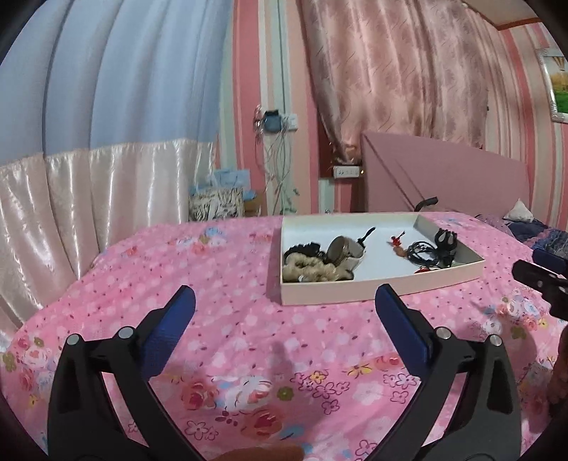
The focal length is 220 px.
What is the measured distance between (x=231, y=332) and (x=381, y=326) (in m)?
0.162

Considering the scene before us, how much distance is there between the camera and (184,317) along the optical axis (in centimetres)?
9.1

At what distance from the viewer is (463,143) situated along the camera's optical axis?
3.457ft

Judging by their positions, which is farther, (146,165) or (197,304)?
(146,165)

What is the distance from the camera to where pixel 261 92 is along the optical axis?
3.319ft

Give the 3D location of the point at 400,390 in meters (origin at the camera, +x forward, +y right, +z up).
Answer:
(0.123, 0.098, -0.137)

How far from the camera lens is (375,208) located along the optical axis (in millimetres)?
1076

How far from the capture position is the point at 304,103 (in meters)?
1.034

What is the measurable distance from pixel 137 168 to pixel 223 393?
0.580m

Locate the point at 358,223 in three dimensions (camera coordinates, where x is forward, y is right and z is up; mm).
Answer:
(462, 164, 5)

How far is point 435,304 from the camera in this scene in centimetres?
21.9

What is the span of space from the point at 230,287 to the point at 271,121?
3.230 ft

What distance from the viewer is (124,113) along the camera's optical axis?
0.371 metres

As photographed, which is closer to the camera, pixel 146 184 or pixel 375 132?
pixel 146 184

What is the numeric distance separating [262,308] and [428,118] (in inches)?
56.21

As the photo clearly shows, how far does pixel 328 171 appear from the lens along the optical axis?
1163 millimetres

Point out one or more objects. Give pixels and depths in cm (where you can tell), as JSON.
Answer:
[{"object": "white-strapped watch", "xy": [346, 250], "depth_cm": 28.2}, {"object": "black scrunchie", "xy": [302, 248]}, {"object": "beige scrunchie", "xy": [312, 271], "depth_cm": 25.7}, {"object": "pink headboard", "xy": [444, 177], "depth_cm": 105.6}, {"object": "bedspread", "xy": [249, 337], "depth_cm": 20.4}, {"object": "small red charm", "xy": [396, 241], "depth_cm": 38.6}]

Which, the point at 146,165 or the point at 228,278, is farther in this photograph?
the point at 146,165
